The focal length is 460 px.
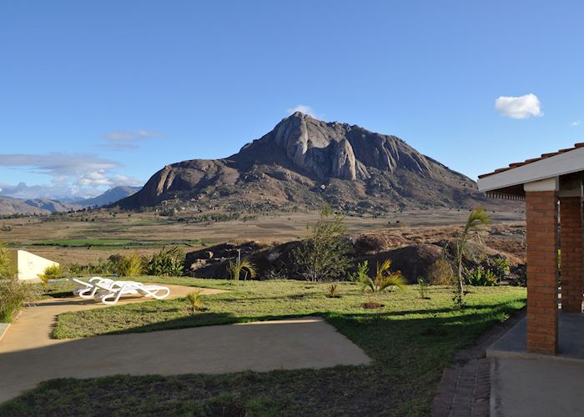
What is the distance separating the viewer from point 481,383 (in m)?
5.75

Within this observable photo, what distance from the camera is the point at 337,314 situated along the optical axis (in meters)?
10.8

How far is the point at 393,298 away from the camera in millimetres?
13328

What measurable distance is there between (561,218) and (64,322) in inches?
427

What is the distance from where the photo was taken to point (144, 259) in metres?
22.0

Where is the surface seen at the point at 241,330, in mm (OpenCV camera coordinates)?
(-1047, 2535, 9578)

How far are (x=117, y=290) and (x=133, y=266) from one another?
22.0ft

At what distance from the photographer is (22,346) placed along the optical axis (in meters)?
8.50

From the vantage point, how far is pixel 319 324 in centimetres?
1014

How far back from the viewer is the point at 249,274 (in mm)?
24500

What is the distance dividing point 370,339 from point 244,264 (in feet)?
35.6

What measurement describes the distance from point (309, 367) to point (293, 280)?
42.6 ft

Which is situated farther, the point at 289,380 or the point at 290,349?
the point at 290,349

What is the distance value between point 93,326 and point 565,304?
10001 millimetres

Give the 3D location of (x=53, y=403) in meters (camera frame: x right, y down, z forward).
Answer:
(-2.95, 2.41, 5.71)

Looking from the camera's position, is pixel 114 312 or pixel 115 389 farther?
pixel 114 312

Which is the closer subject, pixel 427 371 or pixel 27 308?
pixel 427 371

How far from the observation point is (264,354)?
7766 millimetres

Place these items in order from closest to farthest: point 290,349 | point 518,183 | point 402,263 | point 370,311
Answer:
point 518,183
point 290,349
point 370,311
point 402,263

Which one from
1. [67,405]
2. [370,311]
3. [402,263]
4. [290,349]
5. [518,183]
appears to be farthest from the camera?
[402,263]

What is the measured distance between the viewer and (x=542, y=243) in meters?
6.61

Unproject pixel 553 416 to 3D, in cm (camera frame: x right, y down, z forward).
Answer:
(263, 209, 464)

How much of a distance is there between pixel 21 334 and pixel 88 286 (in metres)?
4.35
